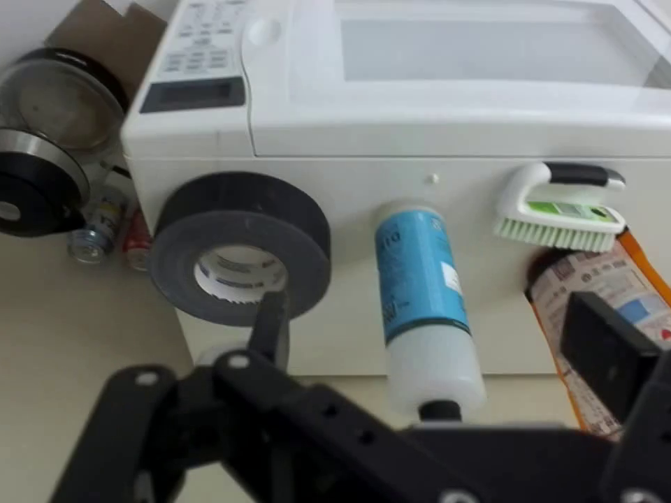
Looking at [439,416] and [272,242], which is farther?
[272,242]

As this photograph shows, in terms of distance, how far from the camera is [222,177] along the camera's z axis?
0.40m

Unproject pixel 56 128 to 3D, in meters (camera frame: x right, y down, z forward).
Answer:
(-0.359, -0.159, 0.655)

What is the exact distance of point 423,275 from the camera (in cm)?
37.3

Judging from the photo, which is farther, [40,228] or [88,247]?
[88,247]

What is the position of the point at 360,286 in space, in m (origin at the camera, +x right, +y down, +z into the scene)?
(0.025, 0.035, 0.518)

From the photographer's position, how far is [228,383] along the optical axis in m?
0.11

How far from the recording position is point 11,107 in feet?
1.96

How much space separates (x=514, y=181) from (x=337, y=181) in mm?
141

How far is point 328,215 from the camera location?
445 millimetres

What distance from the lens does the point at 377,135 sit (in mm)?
391

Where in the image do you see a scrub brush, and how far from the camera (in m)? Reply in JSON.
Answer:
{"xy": [564, 210], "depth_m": 0.424}

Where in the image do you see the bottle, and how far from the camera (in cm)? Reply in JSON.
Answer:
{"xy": [421, 272], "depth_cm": 37.5}

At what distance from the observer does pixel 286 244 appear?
1.322 feet

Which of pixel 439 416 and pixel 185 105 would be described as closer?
pixel 439 416

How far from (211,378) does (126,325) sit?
67.3 cm

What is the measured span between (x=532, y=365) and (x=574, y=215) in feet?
0.97

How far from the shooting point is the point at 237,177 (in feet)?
1.32

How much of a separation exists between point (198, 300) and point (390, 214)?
0.606ft
